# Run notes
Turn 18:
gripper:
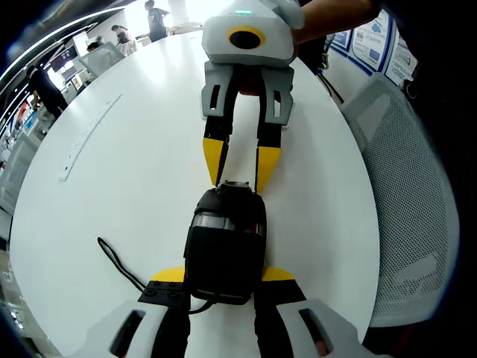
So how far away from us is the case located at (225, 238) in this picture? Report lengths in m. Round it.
0.08 m
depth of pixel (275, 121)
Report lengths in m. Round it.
0.13 m
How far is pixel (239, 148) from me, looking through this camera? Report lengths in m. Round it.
0.21 m
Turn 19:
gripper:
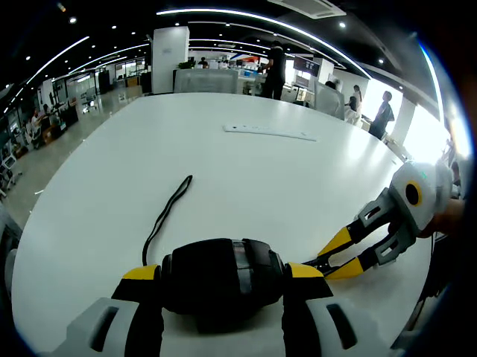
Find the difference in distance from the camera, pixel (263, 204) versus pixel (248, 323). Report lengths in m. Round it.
0.11 m
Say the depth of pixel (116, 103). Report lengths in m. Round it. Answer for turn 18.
0.32 m
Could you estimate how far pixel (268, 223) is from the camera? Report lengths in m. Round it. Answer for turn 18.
0.16 m
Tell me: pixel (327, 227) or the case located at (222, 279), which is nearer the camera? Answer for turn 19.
the case located at (222, 279)
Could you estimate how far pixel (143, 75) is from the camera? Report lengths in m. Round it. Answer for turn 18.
0.40 m
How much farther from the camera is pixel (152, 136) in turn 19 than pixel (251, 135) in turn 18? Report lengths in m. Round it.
0.12 m
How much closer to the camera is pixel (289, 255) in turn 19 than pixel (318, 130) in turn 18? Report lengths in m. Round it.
0.06 m
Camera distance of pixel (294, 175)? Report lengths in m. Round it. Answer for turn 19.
0.28 m
